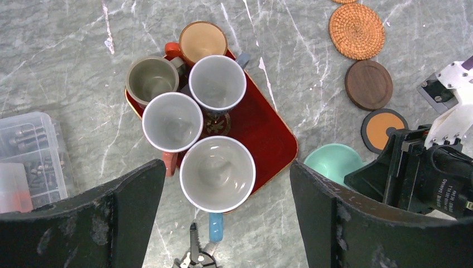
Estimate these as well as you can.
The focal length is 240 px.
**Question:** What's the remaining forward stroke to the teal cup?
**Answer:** 116 millimeters

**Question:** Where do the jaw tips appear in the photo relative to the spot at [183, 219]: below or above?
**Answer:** above

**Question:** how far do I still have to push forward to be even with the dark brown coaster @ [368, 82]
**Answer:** 256 millimeters

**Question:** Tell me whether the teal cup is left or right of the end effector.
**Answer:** right

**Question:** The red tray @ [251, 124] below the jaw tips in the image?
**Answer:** no

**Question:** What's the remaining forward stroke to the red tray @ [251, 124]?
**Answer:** 173 millimeters

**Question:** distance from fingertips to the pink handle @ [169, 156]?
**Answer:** 152 millimeters

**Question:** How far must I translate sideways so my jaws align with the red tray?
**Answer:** 29 millimeters right

